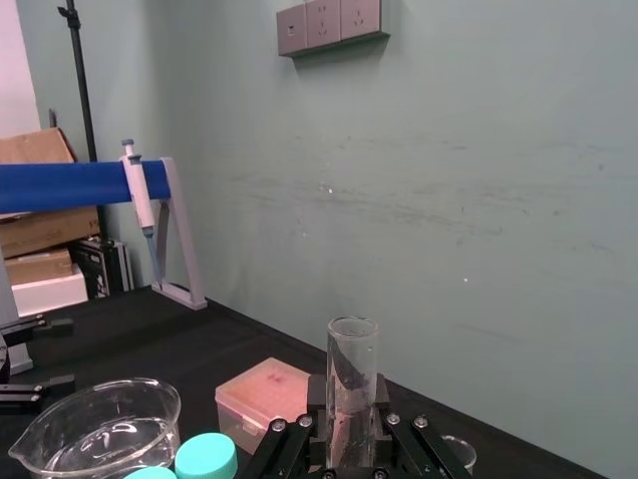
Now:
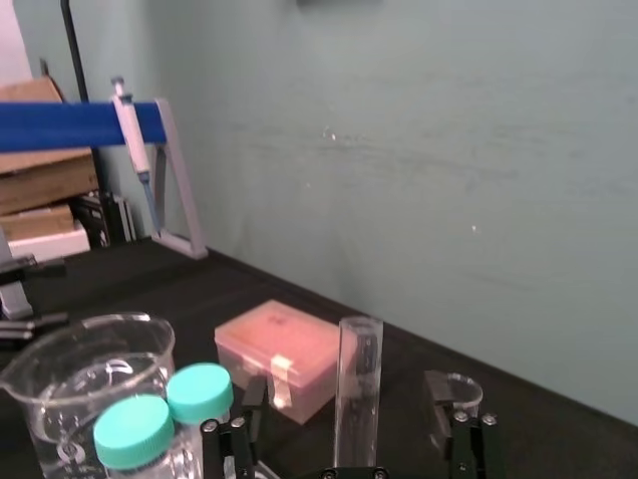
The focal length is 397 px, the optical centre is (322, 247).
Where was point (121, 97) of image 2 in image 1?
[130, 158]
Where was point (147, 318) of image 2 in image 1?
[155, 383]
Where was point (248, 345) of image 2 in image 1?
[248, 405]
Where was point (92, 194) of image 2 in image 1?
[92, 238]
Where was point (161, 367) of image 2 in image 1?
[167, 433]
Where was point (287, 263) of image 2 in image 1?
[284, 311]
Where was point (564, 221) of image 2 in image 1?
[551, 276]
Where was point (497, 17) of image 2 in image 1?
[480, 89]
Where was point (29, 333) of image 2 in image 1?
[37, 396]
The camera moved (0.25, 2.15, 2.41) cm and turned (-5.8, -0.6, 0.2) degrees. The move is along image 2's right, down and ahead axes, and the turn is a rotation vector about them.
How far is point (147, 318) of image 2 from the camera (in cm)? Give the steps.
In image 1: (155, 383)
Lens distortion: small
Without the rotation = (155, 383) rotated by (5.8, 0.6, -0.2) degrees = (165, 340)
Shift in y = 340 - 318 = 22 px
Pixels from centre = 340 - 247 = 93 px
Depth = (focal length × move down - pixels from centre × move ahead) / shift = (397 × 2.15 - 93 × 2.41) / 22 = (853.55 - 224.13) / 22 = 629.42 / 22 = 28.6 cm
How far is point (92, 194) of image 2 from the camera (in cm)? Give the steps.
In image 1: (92, 238)
Lens distortion: small
Without the rotation = (92, 238) rotated by (5.8, 0.6, -0.2) degrees = (96, 199)
Shift in y = 199 - 194 = 5 px, too small to triangulate
Depth ≈ 166.6 cm
